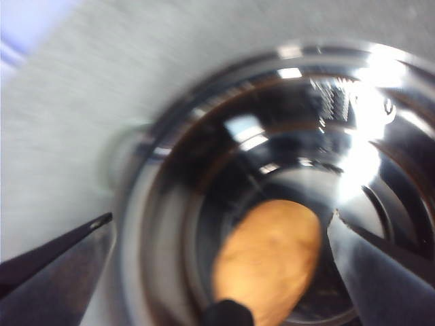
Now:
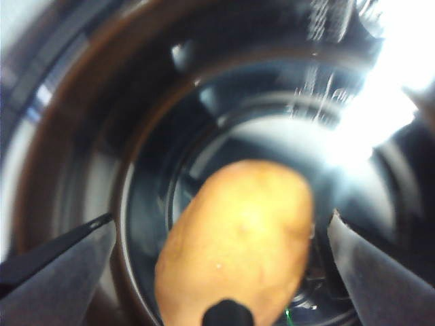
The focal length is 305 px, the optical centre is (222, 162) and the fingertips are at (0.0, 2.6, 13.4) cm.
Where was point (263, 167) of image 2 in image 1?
[288, 204]
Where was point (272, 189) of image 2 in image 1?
[292, 217]
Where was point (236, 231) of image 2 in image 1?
[268, 242]
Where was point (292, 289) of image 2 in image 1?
[303, 281]
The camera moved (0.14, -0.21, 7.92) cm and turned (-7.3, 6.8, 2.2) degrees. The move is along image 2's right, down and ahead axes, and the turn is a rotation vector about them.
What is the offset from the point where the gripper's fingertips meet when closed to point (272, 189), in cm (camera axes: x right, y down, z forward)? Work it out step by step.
Same point in image 1: (292, 217)
Lens distortion: small
Without the rotation = (292, 217) rotated by (7.3, -6.8, -2.2) degrees = (255, 175)
Disparity in x = 255 − 272 = -17 px
Pixels from centre = 255 − 222 = 33 px
Depth = (focal length × move right − pixels from centre × move ahead) / disparity = (305 × 0.14 − 33 × 7.92) / (-17) = (42.7 − 261.36) / (-17) = -218.66 / (-17) = 12.9 cm
Right of the camera = (x − centre x) × depth / focal length = (272 − 222) × 12.9 / 305 = 2.1 cm
Down from the camera = (y − centre y) × depth / focal length = (189 − 162) × 12.9 / 305 = 1.1 cm
From the fingertips = (right, down, depth) − fingertips = (2.1, 1.1, 12.9) − (0.0, 2.6, 13.4) = (2.1, -1.5, -0.5) cm
Between the fingers? maybe
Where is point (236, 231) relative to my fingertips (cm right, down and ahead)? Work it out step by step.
Same point in image 1: (268, 242)
Lens distortion: small
Without the rotation = (268, 242) rotated by (7.3, -6.8, -2.2) degrees = (233, 200)
Disparity in y = 200 − 231 = -31 px
Pixels from centre = 200 − 162 = 38 px
Depth = (focal length × move down − pixels from centre × move ahead) / disparity = (305 × (-0.21) − 38 × 7.92) / (-31) = (-64.05 − 300.96) / (-31) = -365.01 / (-31) = 11.8 cm
Right of the camera = (x − centre x) × depth / focal length = (236 − 222) × 11.8 / 305 = 0.5 cm
Down from the camera = (y − centre y) × depth / focal length = (231 − 162) × 11.8 / 305 = 2.7 cm
From the fingertips = (right, down, depth) − fingertips = (0.5, 2.7, 11.8) − (0.0, 2.6, 13.4) = (0.5, 0.1, -1.6) cm
Between the fingers? yes
